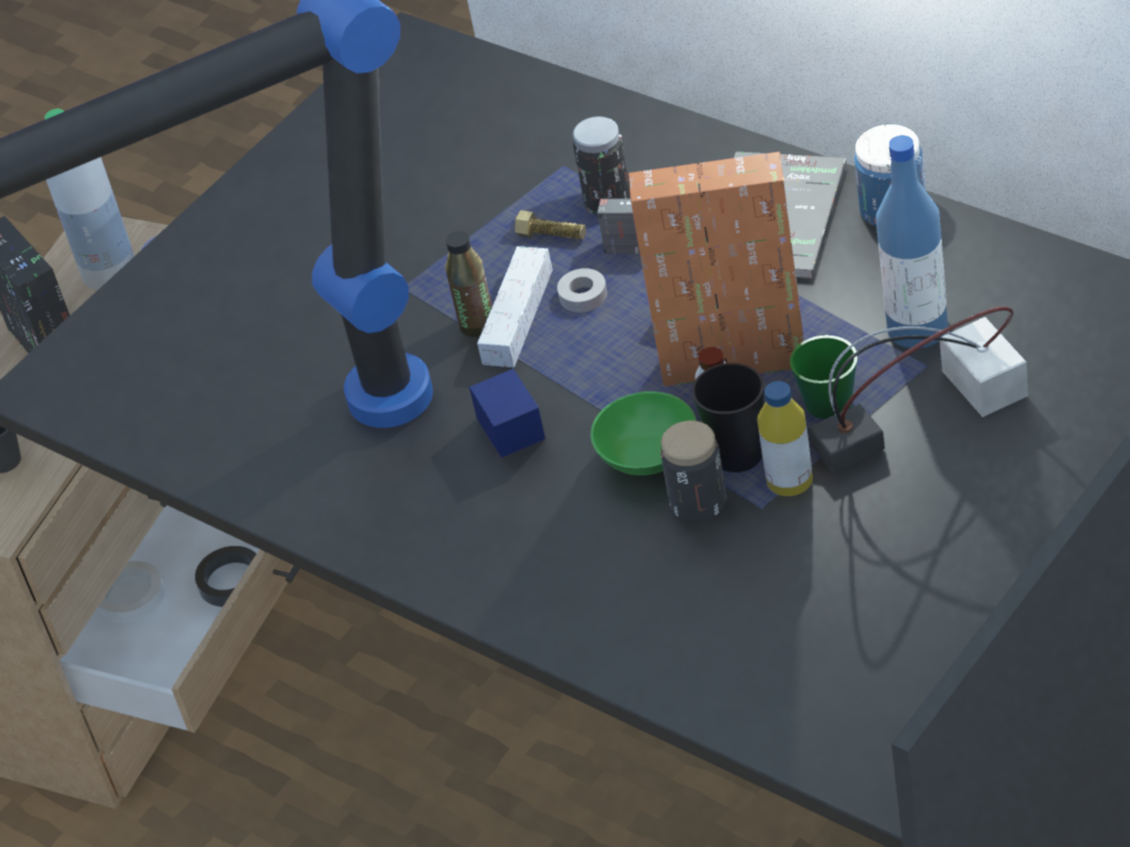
range to point (811, 231) (m) = 3.76
depth of the jar @ (692, 471) (m) = 3.39
estimated 3D distance, point (650, 333) to the box @ (507, 413) (m) = 0.25
distance between point (811, 231) and the jar @ (692, 471) (m) = 0.51
